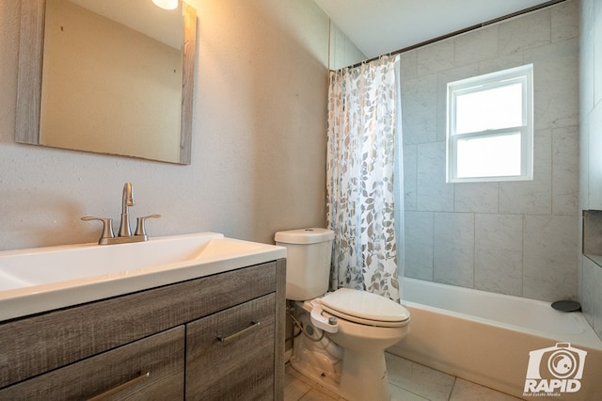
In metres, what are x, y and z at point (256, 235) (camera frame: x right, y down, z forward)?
(-0.25, 0.20, 1.43)

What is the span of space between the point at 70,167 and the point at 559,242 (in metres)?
2.78

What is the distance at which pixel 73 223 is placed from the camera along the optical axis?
2.80ft

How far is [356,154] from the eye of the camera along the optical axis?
1747 mm

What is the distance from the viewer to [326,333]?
1.45 metres

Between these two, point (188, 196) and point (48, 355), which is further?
point (188, 196)

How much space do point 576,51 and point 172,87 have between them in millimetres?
2591

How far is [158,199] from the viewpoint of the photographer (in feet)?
3.43

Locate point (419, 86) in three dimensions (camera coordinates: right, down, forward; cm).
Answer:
(110, -106, 234)

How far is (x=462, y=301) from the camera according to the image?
2055 mm

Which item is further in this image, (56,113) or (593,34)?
(593,34)

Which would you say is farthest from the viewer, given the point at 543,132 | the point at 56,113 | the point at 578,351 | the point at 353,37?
the point at 353,37

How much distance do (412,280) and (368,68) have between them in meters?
1.82

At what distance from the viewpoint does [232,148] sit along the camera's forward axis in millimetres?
1313

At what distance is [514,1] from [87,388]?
2888 millimetres

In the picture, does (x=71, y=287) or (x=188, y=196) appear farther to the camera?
(x=188, y=196)

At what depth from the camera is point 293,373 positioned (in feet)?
5.08

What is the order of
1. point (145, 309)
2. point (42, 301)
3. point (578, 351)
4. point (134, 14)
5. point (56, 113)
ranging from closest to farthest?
point (42, 301)
point (145, 309)
point (56, 113)
point (134, 14)
point (578, 351)

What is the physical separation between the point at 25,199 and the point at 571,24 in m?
3.15

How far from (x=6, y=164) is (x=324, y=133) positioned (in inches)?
65.0

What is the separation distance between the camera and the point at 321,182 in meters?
1.91

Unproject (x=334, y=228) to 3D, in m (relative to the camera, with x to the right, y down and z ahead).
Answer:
(0.25, 0.20, 1.86)

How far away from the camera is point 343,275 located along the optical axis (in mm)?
1779
